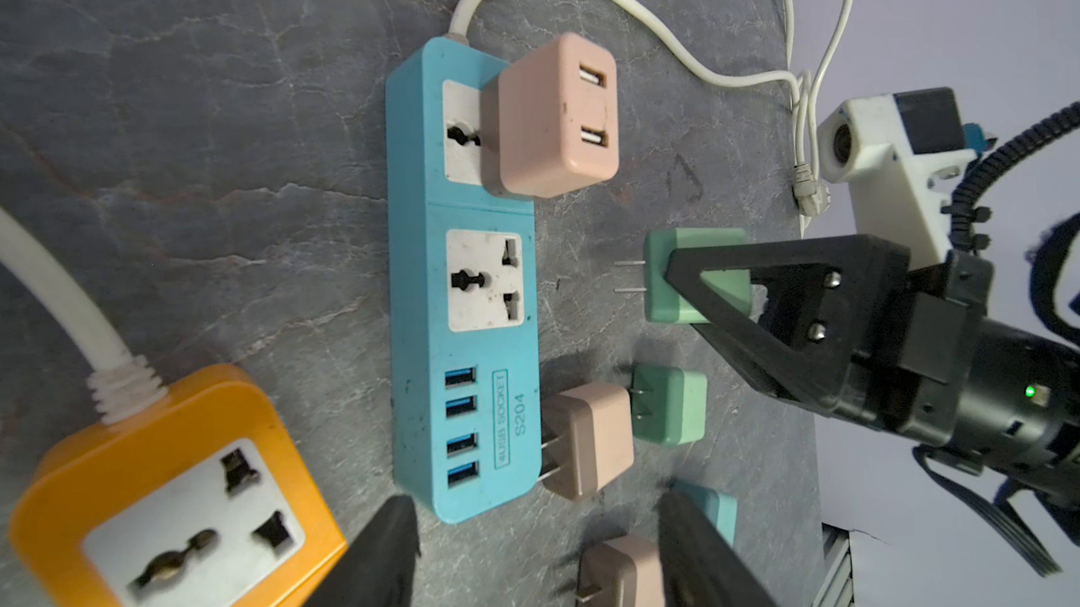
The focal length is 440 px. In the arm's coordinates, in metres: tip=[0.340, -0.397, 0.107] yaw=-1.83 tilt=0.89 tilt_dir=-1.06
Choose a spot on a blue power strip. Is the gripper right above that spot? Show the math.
Blue power strip: at (468, 374)
Going straight down, the gripper lands at: (364, 440)
Offset right in the picture ≈ 0.026 m
Offset up in the picture ≈ 0.022 m
Picture right, in the arm's axes = (cos(yaw), sin(yaw)) = (cos(-1.83), sin(-1.83)) = (-0.256, -0.967)
Picture up, in the arm's axes = (-sin(yaw), cos(yaw)) = (0.967, -0.256)
Move = offset right × picture right + offset up × picture up = 0.026 × (-0.256, -0.967) + 0.022 × (0.967, -0.256) = (0.015, -0.031) m
Target = tip + move = (0.340, -0.397) + (0.015, -0.031) = (0.355, -0.428) m
Distance to move = √(0.015² + (-0.031)²) = 0.034 m
Lined up (within 0.02 m)? 0.034 ≥ 0.02, so no
